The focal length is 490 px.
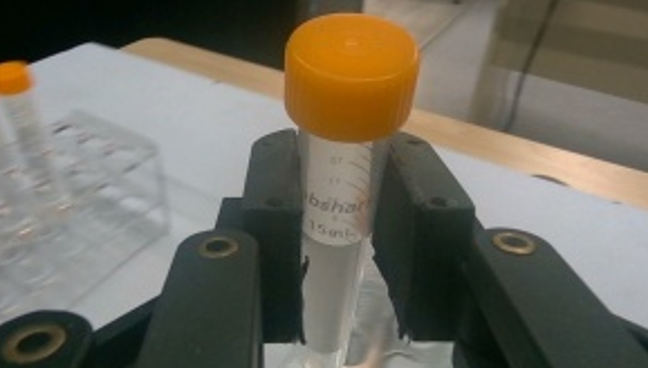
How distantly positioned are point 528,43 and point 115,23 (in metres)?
1.141

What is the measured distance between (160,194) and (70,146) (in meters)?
0.062

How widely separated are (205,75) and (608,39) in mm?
1227

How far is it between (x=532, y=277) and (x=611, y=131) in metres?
2.177

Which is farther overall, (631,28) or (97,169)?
(631,28)

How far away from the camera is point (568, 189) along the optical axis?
1.375 feet

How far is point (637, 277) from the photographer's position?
0.341m

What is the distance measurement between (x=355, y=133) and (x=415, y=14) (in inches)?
126.50

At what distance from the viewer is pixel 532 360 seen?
0.184 feet

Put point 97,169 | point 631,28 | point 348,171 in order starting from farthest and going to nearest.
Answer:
point 631,28 → point 97,169 → point 348,171

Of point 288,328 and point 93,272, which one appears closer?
point 288,328

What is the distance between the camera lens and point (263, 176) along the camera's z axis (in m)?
0.088

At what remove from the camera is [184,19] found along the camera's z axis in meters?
1.290

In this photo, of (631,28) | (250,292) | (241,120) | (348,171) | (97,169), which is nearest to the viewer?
(250,292)

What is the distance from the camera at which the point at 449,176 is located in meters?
0.087

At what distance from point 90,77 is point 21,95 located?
11.10 inches

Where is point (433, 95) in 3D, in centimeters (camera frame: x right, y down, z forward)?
(47.3, -38.5, 213.5)

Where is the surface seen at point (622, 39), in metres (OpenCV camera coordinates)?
(0.803, -0.391, 1.340)

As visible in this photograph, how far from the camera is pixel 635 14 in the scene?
129.9 cm

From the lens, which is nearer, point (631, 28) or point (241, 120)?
point (241, 120)

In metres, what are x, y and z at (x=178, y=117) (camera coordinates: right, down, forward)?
(-0.142, -0.064, 0.467)

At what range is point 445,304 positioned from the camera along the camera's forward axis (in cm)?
8.3

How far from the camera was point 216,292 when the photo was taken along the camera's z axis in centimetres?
6.3
